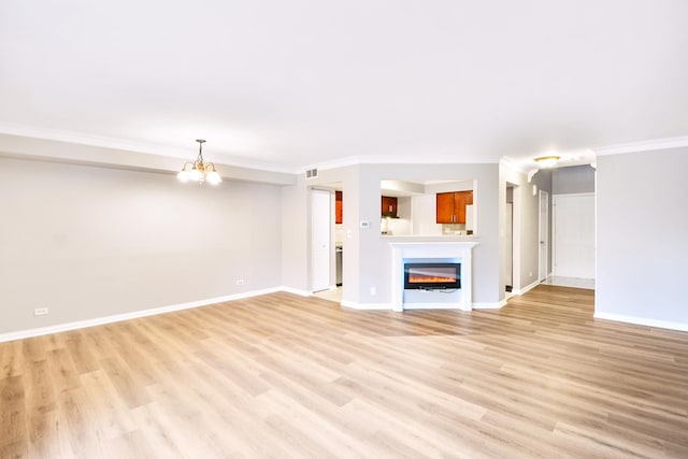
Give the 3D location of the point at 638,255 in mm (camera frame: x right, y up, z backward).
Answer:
(4107, -360, -4570)

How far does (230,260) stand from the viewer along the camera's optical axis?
6113 mm

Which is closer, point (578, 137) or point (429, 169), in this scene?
point (578, 137)

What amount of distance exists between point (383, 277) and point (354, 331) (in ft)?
4.40

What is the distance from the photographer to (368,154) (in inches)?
206

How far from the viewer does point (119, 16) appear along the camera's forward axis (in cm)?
178

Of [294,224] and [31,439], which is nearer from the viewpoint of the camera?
[31,439]

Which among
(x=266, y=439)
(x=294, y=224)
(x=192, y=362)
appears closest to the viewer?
(x=266, y=439)

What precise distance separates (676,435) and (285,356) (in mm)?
3213

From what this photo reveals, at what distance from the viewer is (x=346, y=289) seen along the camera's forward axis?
18.6 ft

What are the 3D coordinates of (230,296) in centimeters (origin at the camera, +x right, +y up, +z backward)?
(-212, -125, -612)

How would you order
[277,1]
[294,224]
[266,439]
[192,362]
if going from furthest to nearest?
[294,224] > [192,362] > [266,439] > [277,1]

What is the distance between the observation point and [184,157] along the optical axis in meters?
5.00

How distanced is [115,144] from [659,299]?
7.58 metres

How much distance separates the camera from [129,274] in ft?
16.2

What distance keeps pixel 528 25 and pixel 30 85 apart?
12.0 feet

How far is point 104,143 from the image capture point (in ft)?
13.9

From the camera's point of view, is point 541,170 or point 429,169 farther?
point 541,170

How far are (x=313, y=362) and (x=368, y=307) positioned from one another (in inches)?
86.5

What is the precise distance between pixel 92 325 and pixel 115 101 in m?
3.32

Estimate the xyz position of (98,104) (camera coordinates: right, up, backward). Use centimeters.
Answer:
(-230, 117, -306)

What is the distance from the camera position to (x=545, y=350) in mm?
3688

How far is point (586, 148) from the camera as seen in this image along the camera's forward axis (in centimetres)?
475
